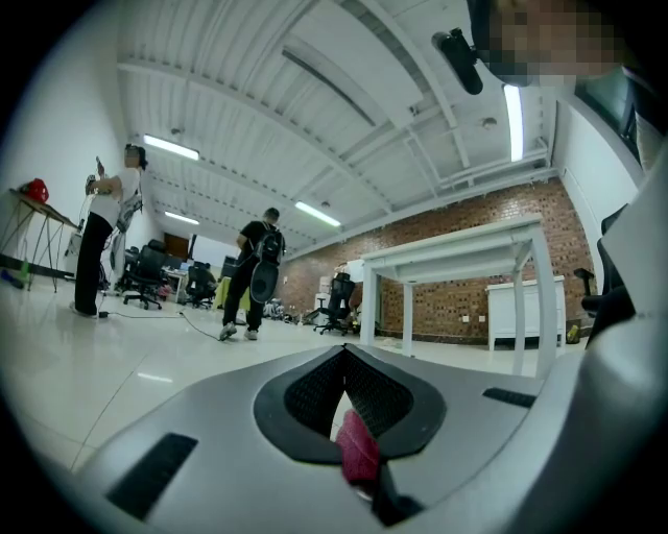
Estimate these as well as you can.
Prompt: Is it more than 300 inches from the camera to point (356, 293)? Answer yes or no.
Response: No.

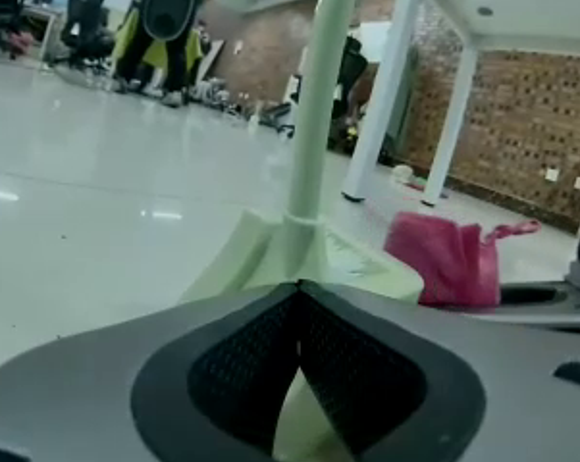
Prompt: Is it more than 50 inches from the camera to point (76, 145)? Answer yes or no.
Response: No.

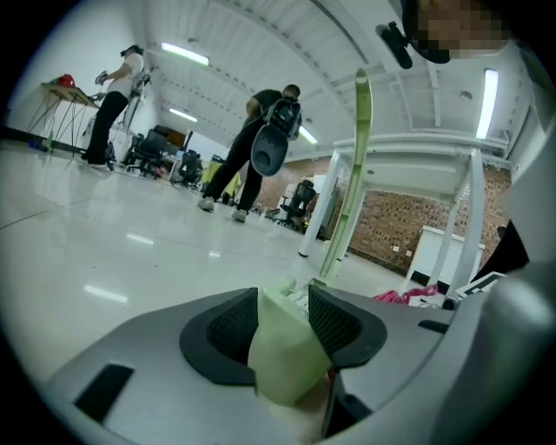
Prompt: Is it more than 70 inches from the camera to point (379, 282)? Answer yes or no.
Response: No.

